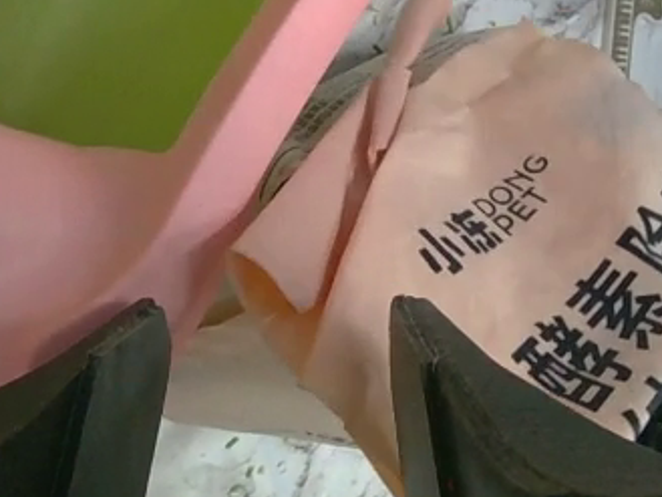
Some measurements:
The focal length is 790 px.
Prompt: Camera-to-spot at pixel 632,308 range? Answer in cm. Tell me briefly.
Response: The camera depth at the spot at pixel 632,308 is 19.3cm.

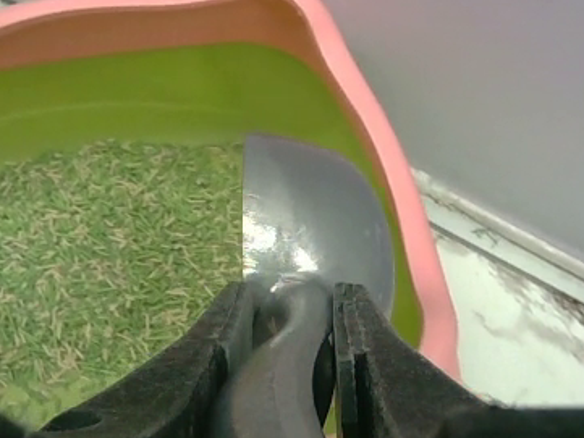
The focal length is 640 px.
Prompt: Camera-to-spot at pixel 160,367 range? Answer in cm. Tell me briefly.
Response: The camera depth at the spot at pixel 160,367 is 9.5cm.

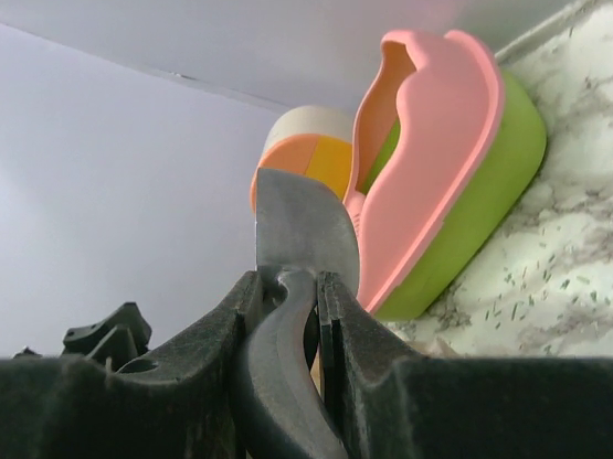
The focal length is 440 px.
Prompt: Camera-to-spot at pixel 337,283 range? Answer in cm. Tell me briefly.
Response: The camera depth at the spot at pixel 337,283 is 12.8cm.

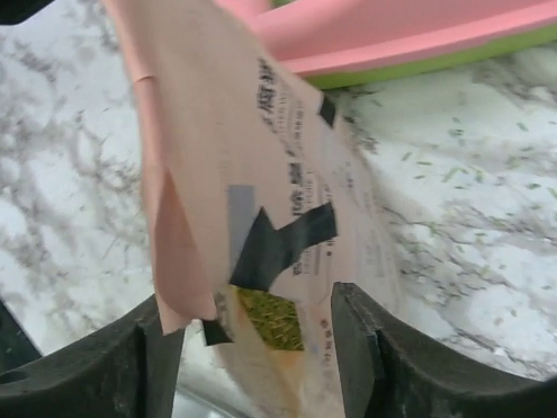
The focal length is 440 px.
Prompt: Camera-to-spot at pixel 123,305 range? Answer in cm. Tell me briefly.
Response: The camera depth at the spot at pixel 123,305 is 44.1cm.

